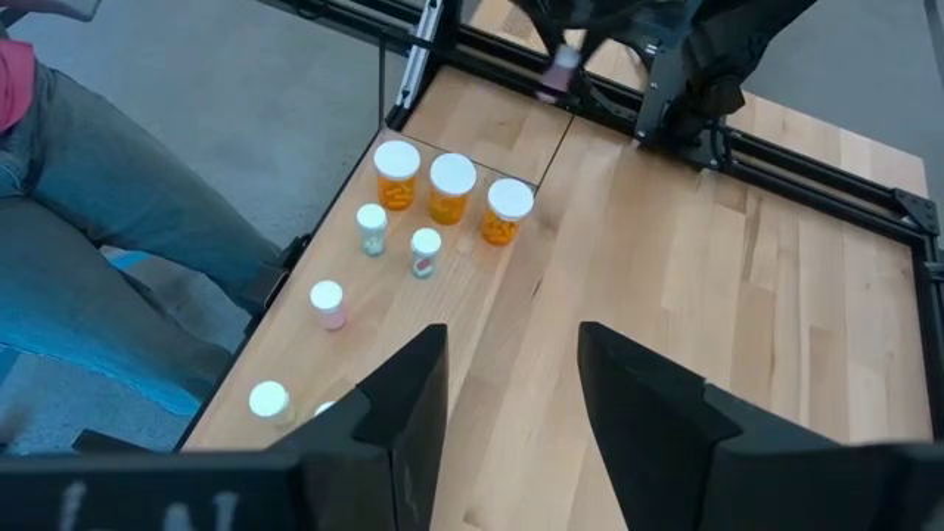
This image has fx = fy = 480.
Input: Which side of the white cap at (509, 192), right or left in the camera view, faces away from the small bottle at (326, 292)?
Output: right
Input: Is it wrong to say the white cap at (509, 192) isn't to the right of the small bottle at (326, 292)?
Output: yes
